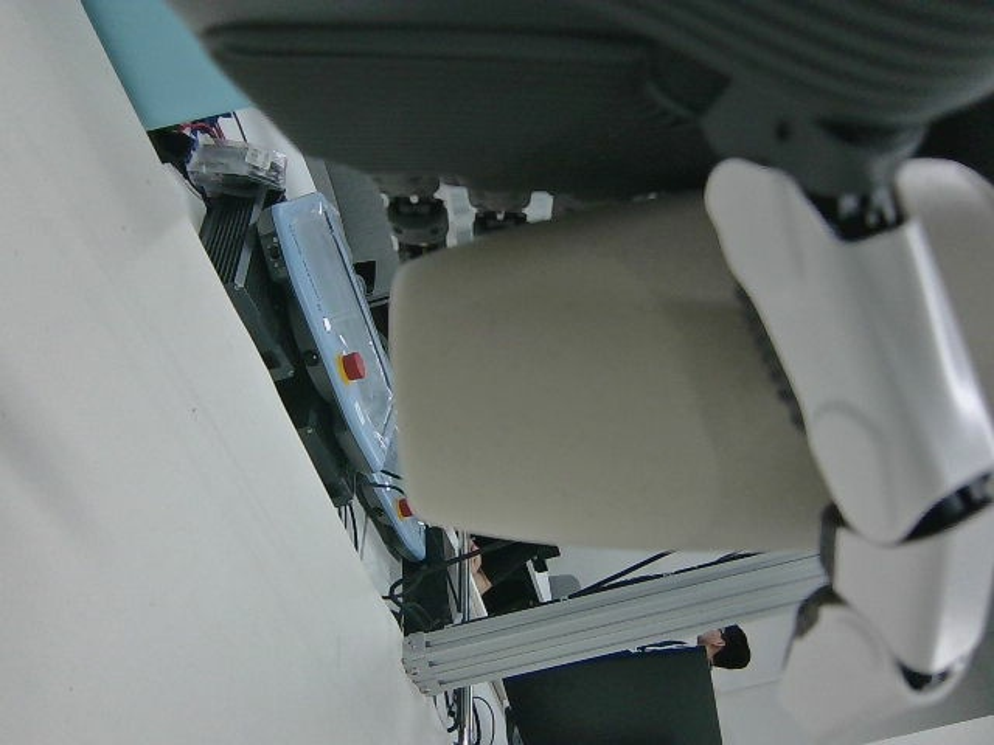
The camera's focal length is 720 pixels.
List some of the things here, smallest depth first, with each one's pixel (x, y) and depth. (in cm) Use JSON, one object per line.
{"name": "light blue panel", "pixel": [166, 76], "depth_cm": 48.6}
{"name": "aluminum profile beam", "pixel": [682, 604], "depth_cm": 71.3}
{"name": "red emergency stop button", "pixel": [353, 367], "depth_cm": 72.8}
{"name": "clear plastic box", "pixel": [225, 166], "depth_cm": 73.8}
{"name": "light blue panel", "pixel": [314, 250], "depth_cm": 77.8}
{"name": "black monitor", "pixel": [665, 697], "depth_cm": 111.4}

